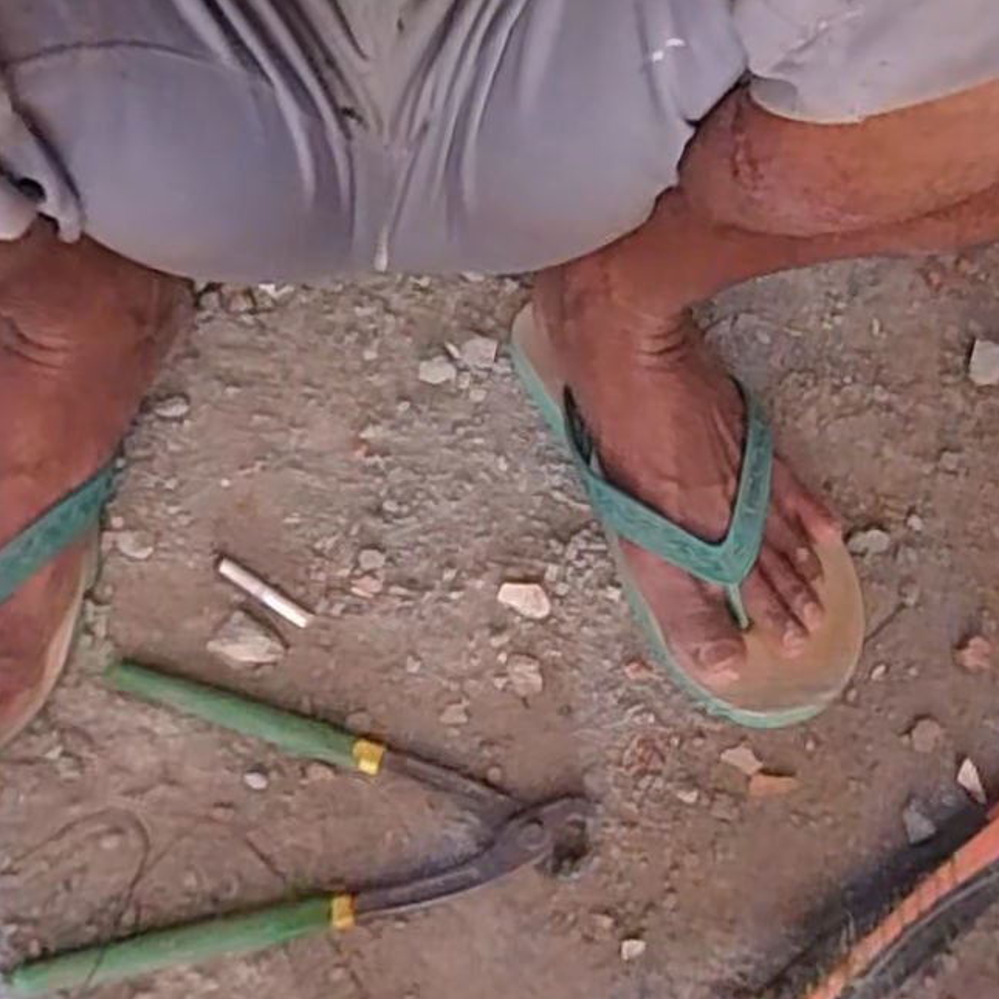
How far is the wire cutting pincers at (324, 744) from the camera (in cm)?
43.6
